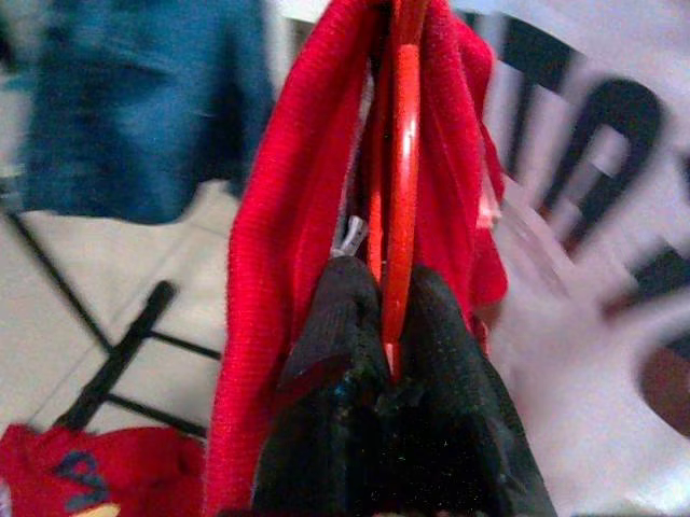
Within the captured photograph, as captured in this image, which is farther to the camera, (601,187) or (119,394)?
(119,394)

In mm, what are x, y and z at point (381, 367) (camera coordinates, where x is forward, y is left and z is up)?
(63, -5, -17)

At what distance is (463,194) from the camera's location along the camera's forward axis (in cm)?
11.4

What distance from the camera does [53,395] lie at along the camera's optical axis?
31.43 inches

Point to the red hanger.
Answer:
(404, 161)

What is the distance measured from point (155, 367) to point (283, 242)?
2.854 ft

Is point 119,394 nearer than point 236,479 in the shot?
No

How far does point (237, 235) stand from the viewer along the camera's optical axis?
0.081 m

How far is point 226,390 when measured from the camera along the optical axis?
0.074 metres

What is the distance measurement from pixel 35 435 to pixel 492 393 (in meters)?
0.941

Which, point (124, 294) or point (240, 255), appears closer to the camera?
point (240, 255)

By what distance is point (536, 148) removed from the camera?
0.847 ft

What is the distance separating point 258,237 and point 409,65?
1.67 inches

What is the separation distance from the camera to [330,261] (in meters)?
0.090

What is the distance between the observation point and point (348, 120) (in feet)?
0.314

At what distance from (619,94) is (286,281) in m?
0.203

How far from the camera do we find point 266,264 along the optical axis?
8.1 cm

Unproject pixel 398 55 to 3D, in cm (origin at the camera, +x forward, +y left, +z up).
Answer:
(8.0, -1.0, 3.6)
